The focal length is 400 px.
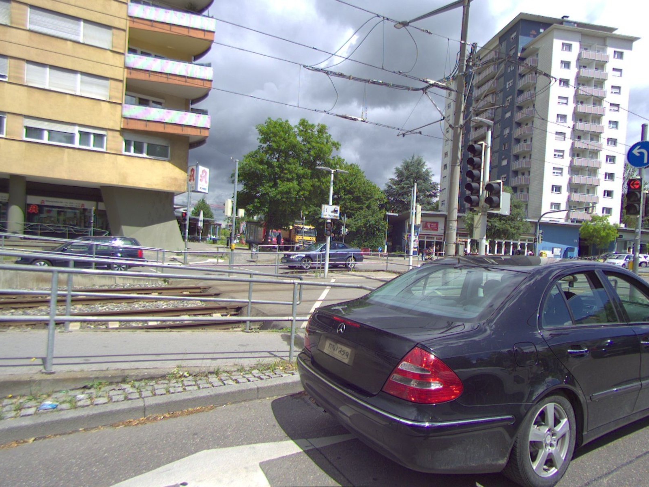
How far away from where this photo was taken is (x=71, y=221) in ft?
84.2

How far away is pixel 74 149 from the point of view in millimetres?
22180

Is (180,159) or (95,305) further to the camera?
(180,159)

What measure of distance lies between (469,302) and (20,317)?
295 inches

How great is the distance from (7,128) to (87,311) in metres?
19.2

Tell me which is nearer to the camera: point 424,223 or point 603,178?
point 424,223

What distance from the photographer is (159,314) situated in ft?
26.8

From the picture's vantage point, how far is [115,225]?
2445 cm

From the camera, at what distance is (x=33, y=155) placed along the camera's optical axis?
2140 centimetres

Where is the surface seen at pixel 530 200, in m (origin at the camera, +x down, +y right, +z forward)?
(-6.97, 34.55, 66.56)

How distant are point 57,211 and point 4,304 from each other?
65.8 ft

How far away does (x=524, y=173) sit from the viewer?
225 ft

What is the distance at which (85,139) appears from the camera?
74.7ft

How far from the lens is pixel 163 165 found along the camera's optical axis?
24166 millimetres

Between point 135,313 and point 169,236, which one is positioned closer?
point 135,313

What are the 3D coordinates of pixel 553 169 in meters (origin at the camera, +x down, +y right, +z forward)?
(-11.63, 37.41, 64.92)

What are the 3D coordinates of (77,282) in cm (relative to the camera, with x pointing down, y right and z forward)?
(109, -723, 1177)

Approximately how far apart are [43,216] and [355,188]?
150ft

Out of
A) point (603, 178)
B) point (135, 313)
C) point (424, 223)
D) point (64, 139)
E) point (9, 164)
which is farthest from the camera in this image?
point (603, 178)

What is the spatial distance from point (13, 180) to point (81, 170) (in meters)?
3.38

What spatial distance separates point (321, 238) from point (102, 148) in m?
53.0

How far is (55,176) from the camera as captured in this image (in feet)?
75.1

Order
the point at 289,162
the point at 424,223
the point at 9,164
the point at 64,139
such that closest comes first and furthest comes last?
the point at 9,164 < the point at 64,139 < the point at 289,162 < the point at 424,223
